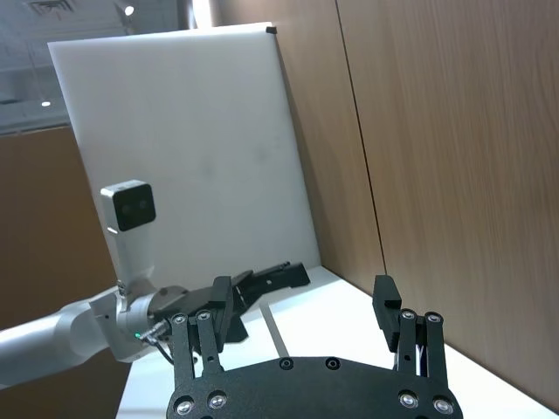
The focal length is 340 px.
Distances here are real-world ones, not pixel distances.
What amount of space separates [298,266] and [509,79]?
0.27m

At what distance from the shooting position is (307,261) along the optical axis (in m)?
1.00

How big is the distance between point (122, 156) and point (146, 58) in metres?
0.24

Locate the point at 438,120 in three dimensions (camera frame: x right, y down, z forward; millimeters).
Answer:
(196, -111, 425)

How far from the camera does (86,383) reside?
102.2cm

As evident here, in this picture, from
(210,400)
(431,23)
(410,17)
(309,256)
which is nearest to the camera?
(210,400)

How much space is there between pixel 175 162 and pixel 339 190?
41.0 centimetres

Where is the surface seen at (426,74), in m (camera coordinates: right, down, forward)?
(0.181, -0.168, 0.424)

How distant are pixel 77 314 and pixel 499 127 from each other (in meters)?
0.51

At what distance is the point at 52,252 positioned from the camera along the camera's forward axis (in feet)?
2.79

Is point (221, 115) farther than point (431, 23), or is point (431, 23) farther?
point (221, 115)

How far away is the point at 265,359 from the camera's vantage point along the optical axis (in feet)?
2.01

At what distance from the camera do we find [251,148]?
0.91 meters

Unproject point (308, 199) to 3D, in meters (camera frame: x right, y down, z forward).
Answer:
(0.077, -0.029, 0.968)

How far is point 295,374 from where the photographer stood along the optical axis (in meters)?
0.12

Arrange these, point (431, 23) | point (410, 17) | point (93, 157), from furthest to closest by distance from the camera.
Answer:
point (93, 157) → point (410, 17) → point (431, 23)

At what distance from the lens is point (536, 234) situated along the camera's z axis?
339mm

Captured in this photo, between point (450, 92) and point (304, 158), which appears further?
point (304, 158)

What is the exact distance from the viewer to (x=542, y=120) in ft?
1.00

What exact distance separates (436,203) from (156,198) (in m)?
0.65

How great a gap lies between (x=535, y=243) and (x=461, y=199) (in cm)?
9.9

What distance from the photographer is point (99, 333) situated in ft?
1.34

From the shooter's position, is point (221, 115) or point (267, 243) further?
point (267, 243)
